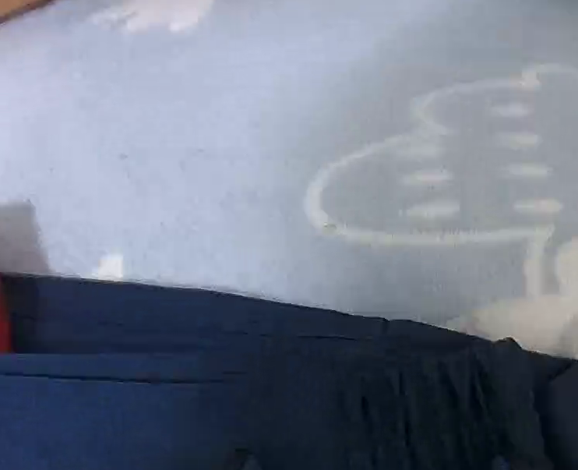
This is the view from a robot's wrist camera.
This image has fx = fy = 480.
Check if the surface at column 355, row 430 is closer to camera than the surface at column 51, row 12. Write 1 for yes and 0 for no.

1

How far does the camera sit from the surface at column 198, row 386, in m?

~0.122 m.

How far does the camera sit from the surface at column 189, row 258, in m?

~0.167 m.

